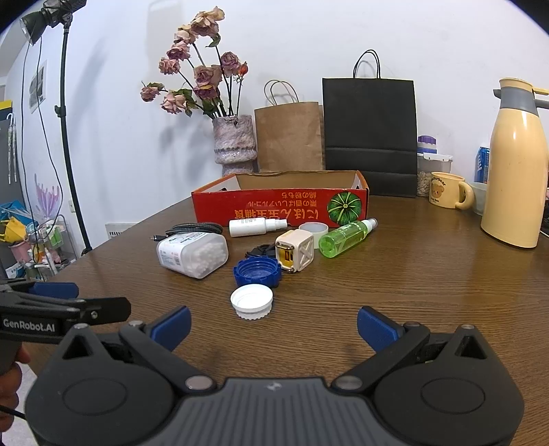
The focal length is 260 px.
**Question:** How far into the scene is pixel x=345, y=196, counting from the camera (centimetres)? Use a full sentence.
**Answer:** Pixel x=345, y=196 appears at a camera distance of 40.6 centimeters.

**Question:** How distant is pixel x=345, y=196 from pixel x=175, y=113 (centimetres)? Use a full sentence.
**Answer:** Pixel x=175, y=113 and pixel x=345, y=196 are 55.1 centimeters apart.

**Question:** Is pixel x=423, y=257 nearer than 20 centimeters to the camera or not? Return a boolean.
**Answer:** False

**Question:** How far away does pixel x=175, y=113 sit from the point where this was shot (centimetres)? Use a full sentence.
**Answer:** From where the picture was taken, pixel x=175, y=113 is about 62.3 centimeters away.

**Question:** depth of pixel x=307, y=372
(Unit: centimetres) Use a full sentence.
**Answer:** The z-distance from the camera to pixel x=307, y=372 is 17.5 centimeters.

**Question:** Is pixel x=400, y=340 in excess of 12 centimeters from the lens? Return a boolean.
**Answer:** False

